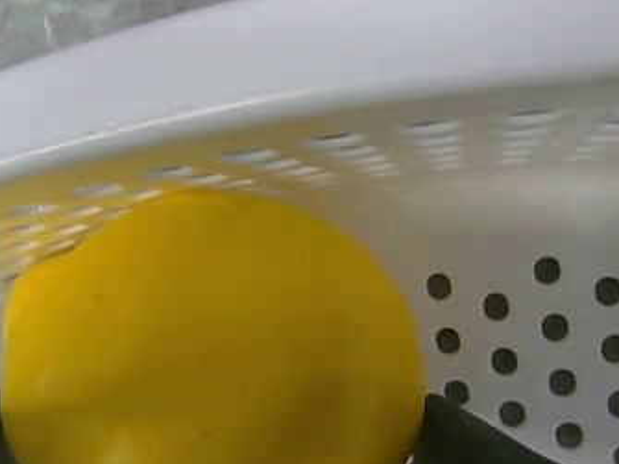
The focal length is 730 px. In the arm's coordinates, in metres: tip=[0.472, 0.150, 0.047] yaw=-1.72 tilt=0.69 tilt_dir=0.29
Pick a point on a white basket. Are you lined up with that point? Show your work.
White basket: at (564, 217)
Where the gripper would land if lowered vertically: (209, 409)
Error right in the image ≈ 0.065 m
Error up in the image ≈ 0.039 m
Image right, in the arm's axes = (cos(yaw), sin(yaw)) = (cos(-1.72), sin(-1.72)) = (-0.149, -0.989)
Image up, in the arm's axes = (-sin(yaw), cos(yaw)) = (0.989, -0.149)
Move = error right * image right + error up * image up = 0.065 * (-0.149, -0.989) + 0.039 * (0.989, -0.149) = (0.029, -0.070) m
Goal = tip + move = (0.472, 0.150) + (0.029, -0.070) = (0.501, 0.080) m
Length of the move = sqrt(0.029^2 + (-0.070)^2) = 0.076 m
Lined up (within 0.02 m)? 0.076 >= 0.02, so no
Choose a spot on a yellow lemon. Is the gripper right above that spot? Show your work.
Yellow lemon: at (211, 398)
Where the gripper would land if lowered vertically: (209, 409)
Error right in the image ≈ 0.013 m
Error up in the image ≈ 0.015 m
Image right, in the arm's axes = (cos(yaw), sin(yaw)) = (cos(-1.72), sin(-1.72)) = (-0.149, -0.989)
Image up, in the arm's axes = (-sin(yaw), cos(yaw)) = (0.989, -0.149)
Move = error right * image right + error up * image up = 0.013 * (-0.149, -0.989) + 0.015 * (0.989, -0.149) = (0.013, -0.015) m
Goal = tip + move = (0.472, 0.150) + (0.013, -0.015) = (0.485, 0.135) m
Length of the move = sqrt(0.013^2 + (-0.015)^2) = 0.01985 m
Lined up (within 0.02 m)? 0.01985 < 0.02, so yes
